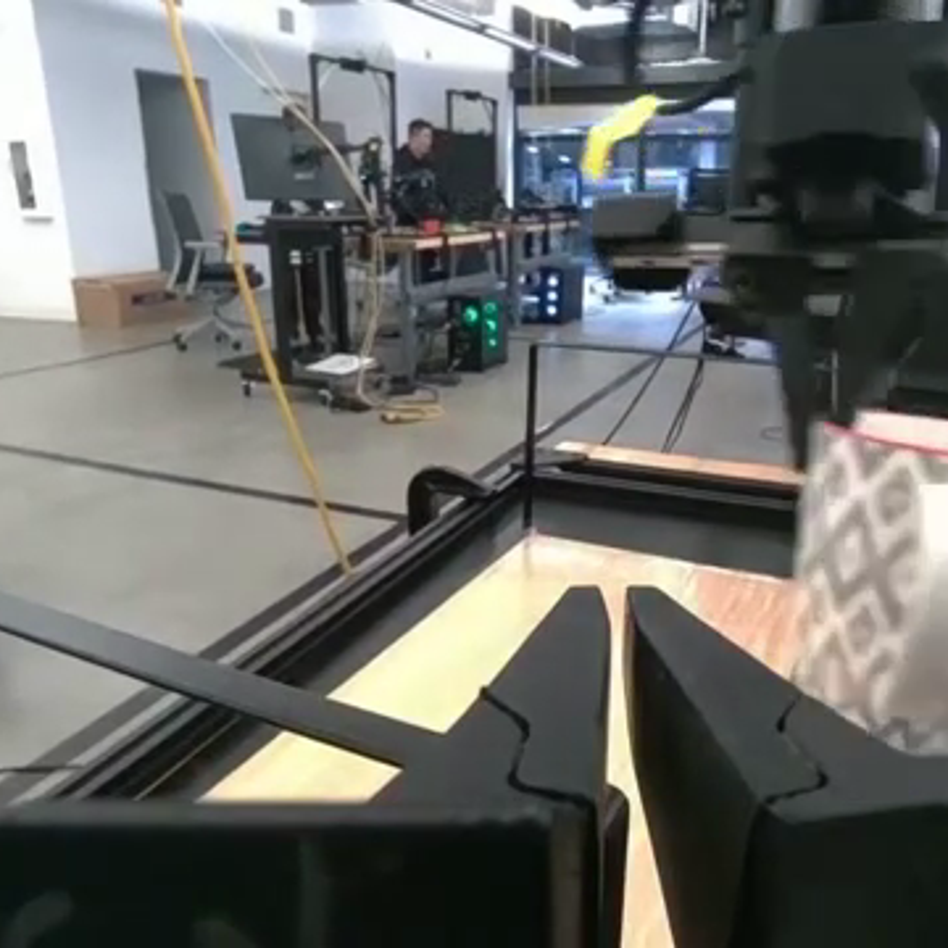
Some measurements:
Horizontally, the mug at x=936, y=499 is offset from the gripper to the right.
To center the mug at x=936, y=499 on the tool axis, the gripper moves 0.107 m to the right and 0.034 m down.
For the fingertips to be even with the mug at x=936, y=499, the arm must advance 0.137 m.
